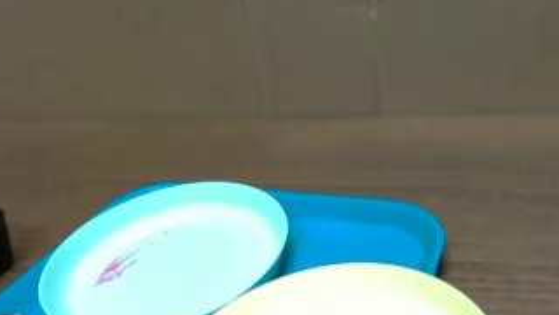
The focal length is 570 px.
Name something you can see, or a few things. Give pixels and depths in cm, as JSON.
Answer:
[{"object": "blue plate", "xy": [165, 261], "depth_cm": 45.6}]

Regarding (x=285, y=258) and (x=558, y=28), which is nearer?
(x=285, y=258)

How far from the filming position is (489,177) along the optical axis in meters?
0.50

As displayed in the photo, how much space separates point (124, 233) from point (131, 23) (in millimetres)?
345

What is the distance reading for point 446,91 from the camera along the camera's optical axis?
2.052 ft

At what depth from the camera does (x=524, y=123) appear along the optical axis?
58.3 centimetres

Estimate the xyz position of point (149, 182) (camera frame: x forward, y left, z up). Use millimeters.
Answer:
(603, 136, -26)

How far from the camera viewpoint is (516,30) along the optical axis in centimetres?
57.0

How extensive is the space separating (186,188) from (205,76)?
24.8cm

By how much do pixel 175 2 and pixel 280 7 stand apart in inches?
5.45

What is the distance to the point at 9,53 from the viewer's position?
0.84 metres

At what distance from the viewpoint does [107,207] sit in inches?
21.82

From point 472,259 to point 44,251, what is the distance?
0.36m

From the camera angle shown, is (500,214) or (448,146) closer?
(500,214)

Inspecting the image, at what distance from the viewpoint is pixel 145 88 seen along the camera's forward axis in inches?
30.44

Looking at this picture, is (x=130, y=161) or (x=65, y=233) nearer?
(x=65, y=233)

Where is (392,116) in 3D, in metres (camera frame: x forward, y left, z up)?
(0.654, -0.132, 0.048)

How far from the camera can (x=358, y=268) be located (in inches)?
14.44
